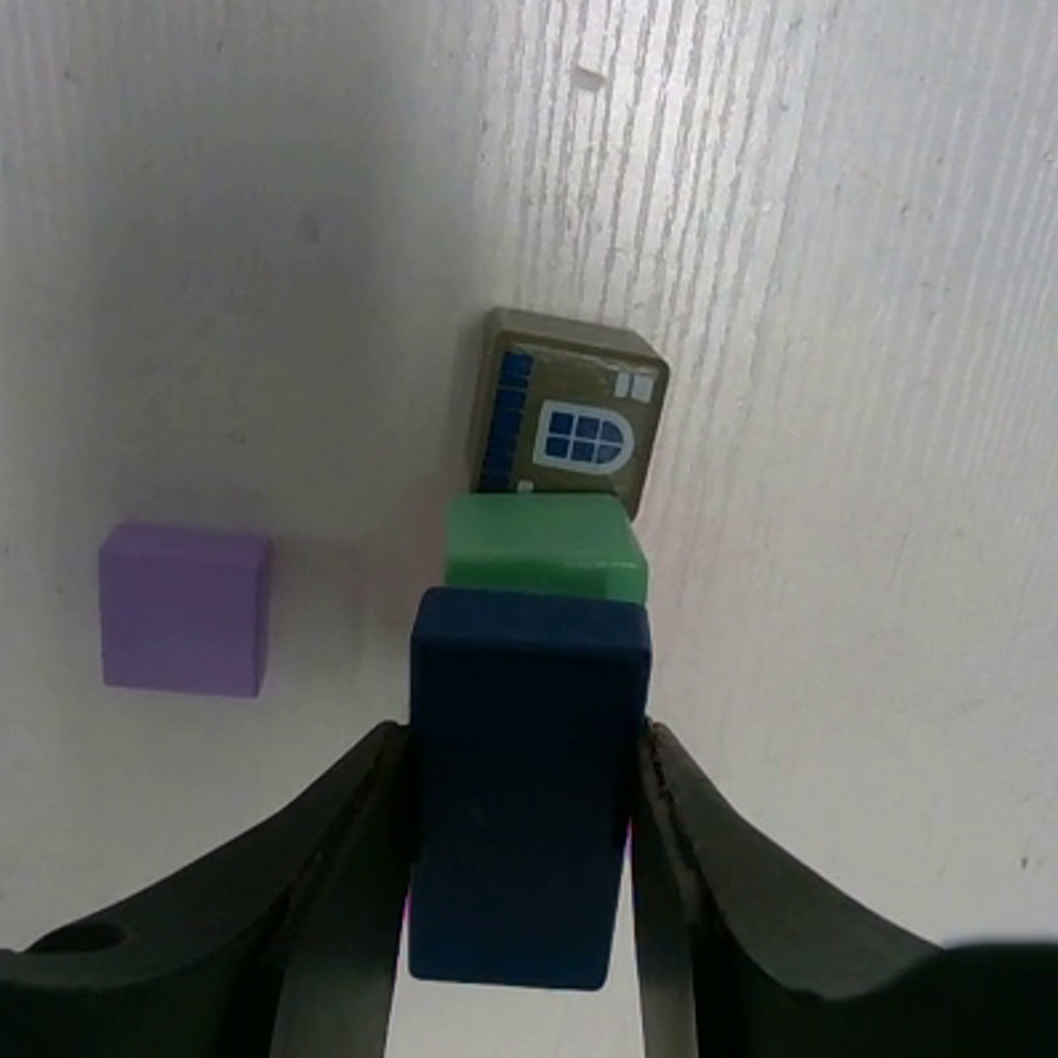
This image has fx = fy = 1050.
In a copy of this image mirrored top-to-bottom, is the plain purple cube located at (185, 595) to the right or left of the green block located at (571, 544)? left
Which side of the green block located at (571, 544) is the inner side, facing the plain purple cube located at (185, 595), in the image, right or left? left
